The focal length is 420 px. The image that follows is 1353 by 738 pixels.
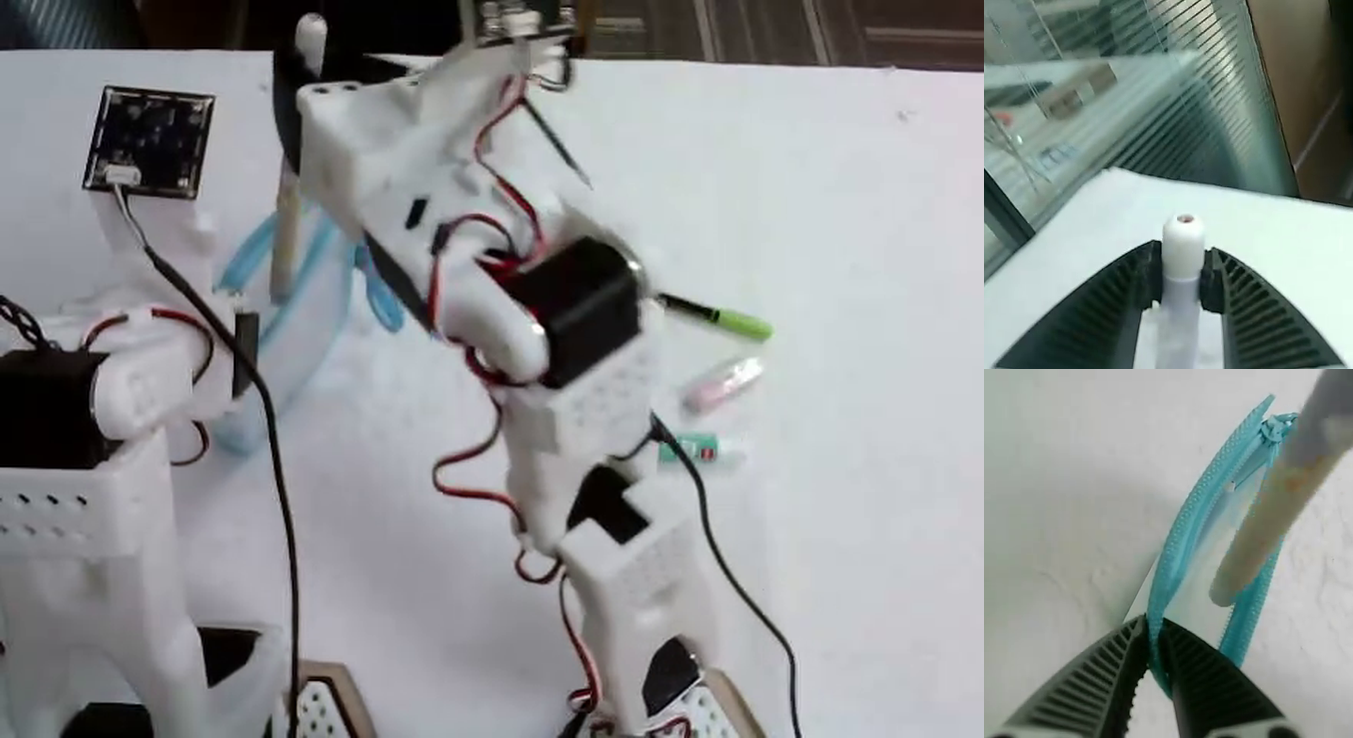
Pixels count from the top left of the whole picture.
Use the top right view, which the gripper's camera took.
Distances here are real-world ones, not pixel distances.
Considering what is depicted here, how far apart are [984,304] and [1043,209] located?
180mm

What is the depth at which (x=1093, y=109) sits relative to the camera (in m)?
0.797

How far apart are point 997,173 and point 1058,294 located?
0.218 meters

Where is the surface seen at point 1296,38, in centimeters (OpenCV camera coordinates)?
(36.0, -41.1, 118.6)

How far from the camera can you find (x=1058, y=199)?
77.6 centimetres

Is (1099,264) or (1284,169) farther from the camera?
(1284,169)

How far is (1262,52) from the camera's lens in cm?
107.5

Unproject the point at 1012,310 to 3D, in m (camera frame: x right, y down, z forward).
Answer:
(-0.219, 0.178, 0.616)

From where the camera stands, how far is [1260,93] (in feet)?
3.715

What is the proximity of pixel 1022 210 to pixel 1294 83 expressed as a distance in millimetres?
856

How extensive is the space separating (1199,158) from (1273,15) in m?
0.423

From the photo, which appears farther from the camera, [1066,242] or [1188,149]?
[1188,149]

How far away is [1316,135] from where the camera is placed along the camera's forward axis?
138.7cm

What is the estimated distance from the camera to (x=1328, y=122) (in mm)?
1445

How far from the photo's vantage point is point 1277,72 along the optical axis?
44.87 inches

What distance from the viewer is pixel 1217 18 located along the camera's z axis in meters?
0.964
